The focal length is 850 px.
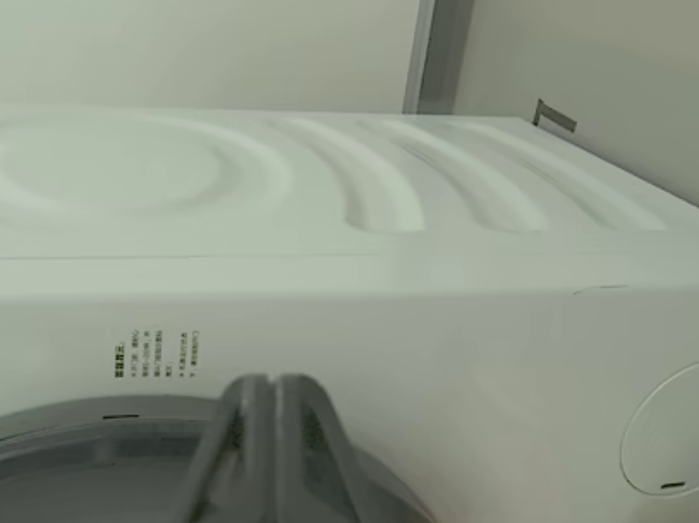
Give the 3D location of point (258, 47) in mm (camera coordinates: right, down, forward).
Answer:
(-108, -246, 1001)

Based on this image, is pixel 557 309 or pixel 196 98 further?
pixel 196 98

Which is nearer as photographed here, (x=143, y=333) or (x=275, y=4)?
(x=143, y=333)

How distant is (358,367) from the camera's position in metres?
0.473

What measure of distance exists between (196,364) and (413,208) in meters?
0.206

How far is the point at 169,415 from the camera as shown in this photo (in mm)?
430

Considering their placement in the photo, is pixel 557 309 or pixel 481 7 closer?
pixel 557 309

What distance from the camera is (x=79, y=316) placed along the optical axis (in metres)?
0.432

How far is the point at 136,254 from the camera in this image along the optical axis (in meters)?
0.455

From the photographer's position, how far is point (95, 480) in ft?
1.403

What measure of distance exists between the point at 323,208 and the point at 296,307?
13.0cm

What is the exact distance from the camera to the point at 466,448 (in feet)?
1.667

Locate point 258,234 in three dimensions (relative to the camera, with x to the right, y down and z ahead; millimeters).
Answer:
(-55, -18, 507)

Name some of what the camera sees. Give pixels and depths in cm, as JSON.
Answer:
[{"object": "white washing machine", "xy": [109, 206], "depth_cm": 53.3}]

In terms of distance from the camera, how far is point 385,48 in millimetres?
1036

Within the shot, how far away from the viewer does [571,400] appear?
0.509m

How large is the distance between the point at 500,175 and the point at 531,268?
0.603ft

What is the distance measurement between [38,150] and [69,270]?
0.782 feet
